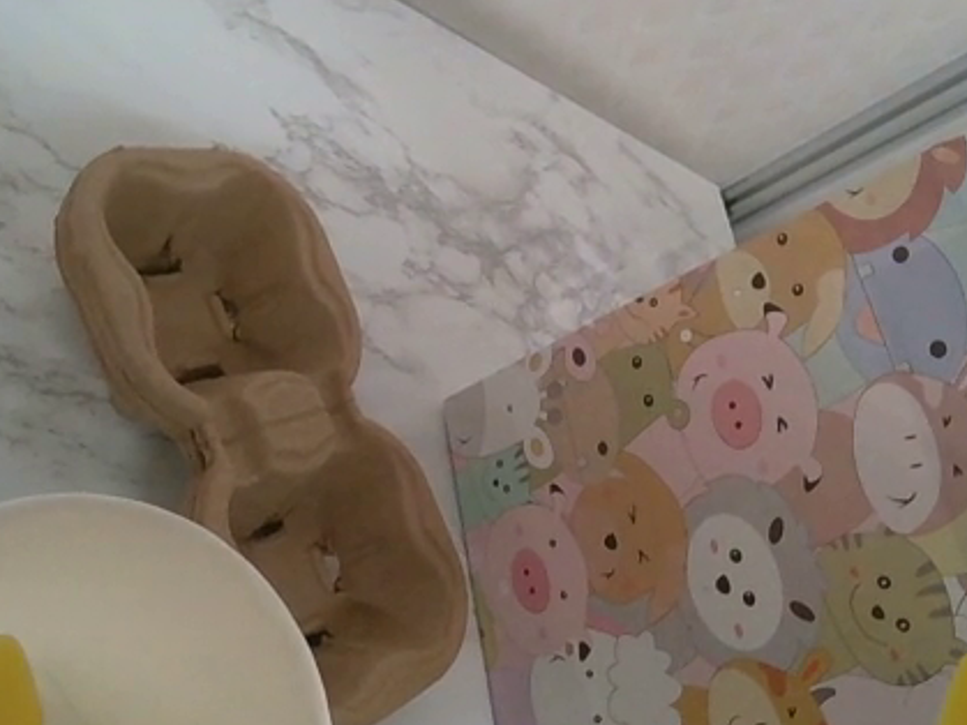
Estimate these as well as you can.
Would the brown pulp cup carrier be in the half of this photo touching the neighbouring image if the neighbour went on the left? yes
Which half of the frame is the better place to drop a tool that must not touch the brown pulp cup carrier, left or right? right
